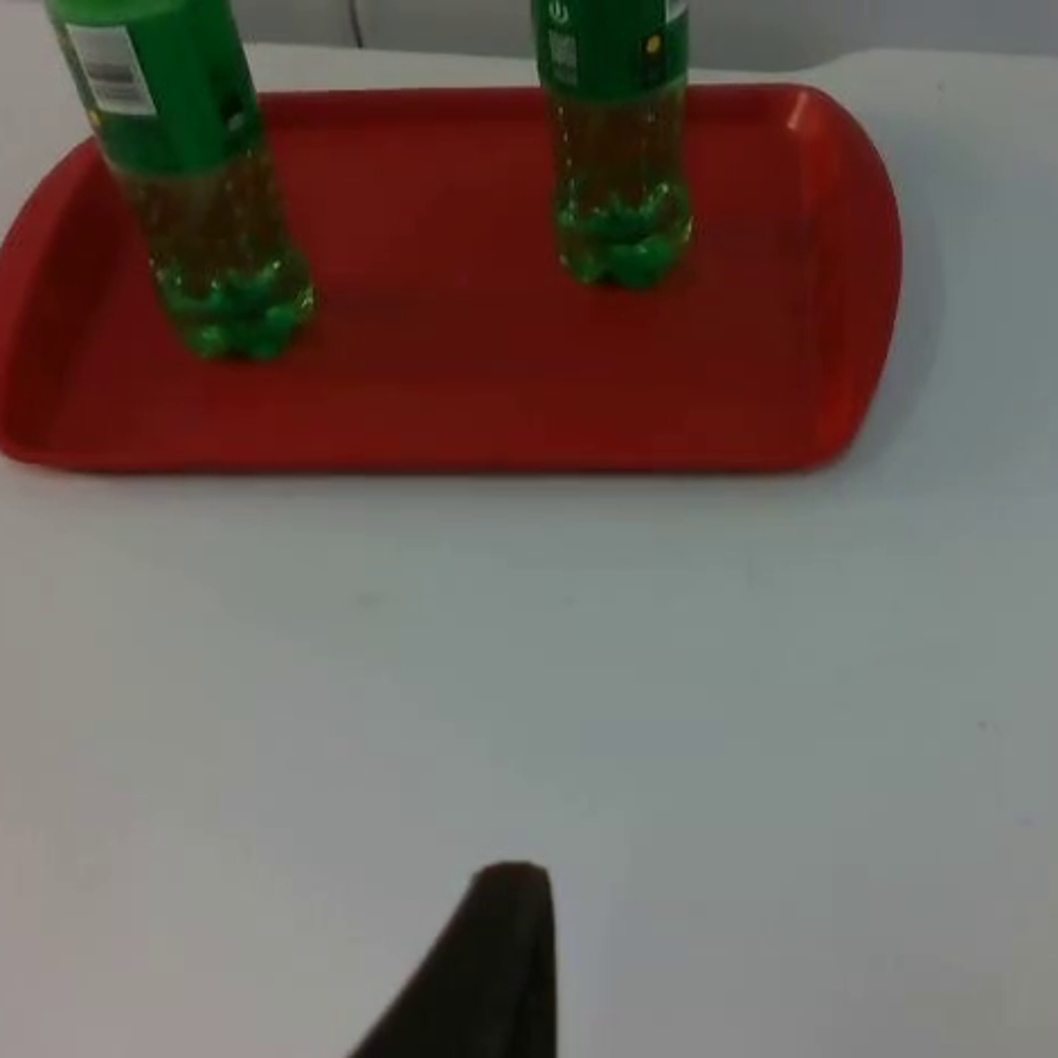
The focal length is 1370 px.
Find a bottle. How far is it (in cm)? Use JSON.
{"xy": [158, 66], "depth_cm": 47.6}
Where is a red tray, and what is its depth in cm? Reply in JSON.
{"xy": [453, 350], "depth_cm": 57.9}
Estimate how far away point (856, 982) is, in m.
0.397
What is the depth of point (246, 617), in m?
0.498
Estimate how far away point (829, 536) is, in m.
0.505
